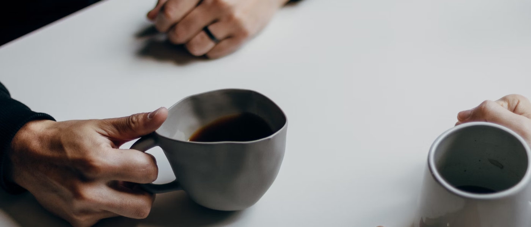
What's the actual width across the gray ceramic cup near (219, 160)? Answer in inches. Leave out the unit. Answer: 4.7
